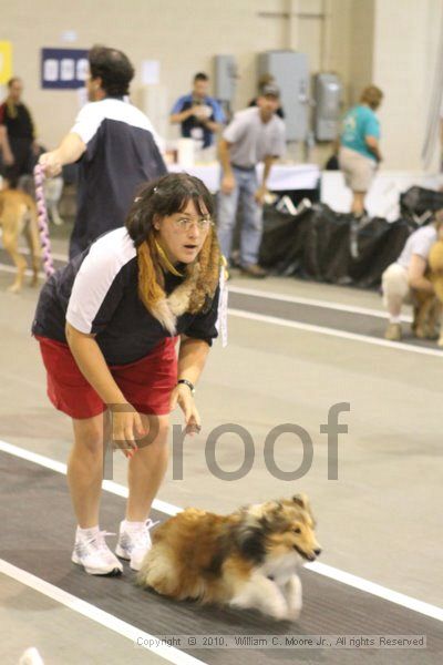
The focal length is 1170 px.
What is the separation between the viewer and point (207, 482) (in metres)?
4.78

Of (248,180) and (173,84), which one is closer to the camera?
(248,180)

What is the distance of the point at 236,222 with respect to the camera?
1079 cm

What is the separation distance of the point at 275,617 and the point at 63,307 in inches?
43.5

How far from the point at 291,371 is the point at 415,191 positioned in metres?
5.21

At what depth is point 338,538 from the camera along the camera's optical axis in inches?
165

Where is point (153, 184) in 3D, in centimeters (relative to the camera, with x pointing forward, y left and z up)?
(329, 19, 41)

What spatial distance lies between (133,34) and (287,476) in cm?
1181

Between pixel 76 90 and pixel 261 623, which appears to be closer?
pixel 261 623

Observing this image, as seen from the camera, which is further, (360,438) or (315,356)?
(315,356)

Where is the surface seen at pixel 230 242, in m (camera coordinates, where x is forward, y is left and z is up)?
(10.46, -0.08, 0.80)

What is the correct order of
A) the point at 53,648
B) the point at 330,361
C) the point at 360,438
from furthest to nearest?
the point at 330,361, the point at 360,438, the point at 53,648

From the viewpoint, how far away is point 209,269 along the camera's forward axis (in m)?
3.35

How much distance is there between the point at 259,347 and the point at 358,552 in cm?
350

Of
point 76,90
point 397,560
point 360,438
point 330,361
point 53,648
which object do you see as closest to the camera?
point 53,648

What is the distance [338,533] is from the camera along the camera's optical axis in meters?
4.22

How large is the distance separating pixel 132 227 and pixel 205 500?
5.27 ft

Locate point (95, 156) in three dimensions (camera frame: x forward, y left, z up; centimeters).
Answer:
(468, 50, 70)

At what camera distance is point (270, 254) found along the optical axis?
1060 cm

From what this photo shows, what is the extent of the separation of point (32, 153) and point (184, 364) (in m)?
9.75

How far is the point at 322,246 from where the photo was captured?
1009 cm

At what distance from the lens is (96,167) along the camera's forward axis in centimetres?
470

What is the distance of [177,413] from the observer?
590cm
